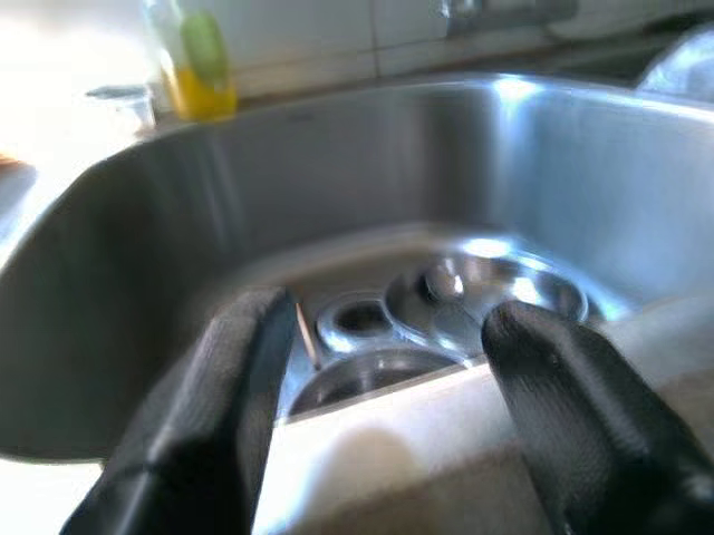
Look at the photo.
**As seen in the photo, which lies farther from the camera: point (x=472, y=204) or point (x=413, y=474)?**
Between point (x=472, y=204) and point (x=413, y=474), the more distant from the lens is point (x=472, y=204).

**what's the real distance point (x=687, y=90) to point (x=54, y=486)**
The real-world distance between point (x=687, y=90) and point (x=54, y=486) is approximately 42.9 centimetres.

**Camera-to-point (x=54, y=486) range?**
From the lens, point (x=54, y=486) is about 10.2 centimetres away.

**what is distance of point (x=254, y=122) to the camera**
Measured from the camera, point (x=254, y=122) is 50.1 centimetres away.

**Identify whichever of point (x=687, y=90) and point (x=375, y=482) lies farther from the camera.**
Between point (x=687, y=90) and point (x=375, y=482), the object deeper in the scene is point (x=687, y=90).

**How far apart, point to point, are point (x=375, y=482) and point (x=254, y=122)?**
Measured in 3D, the distance from point (x=375, y=482) to point (x=254, y=122) is 47.2 centimetres.

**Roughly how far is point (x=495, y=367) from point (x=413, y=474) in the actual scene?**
The distance separating point (x=495, y=367) and point (x=413, y=474) is roughly 2.8 centimetres.

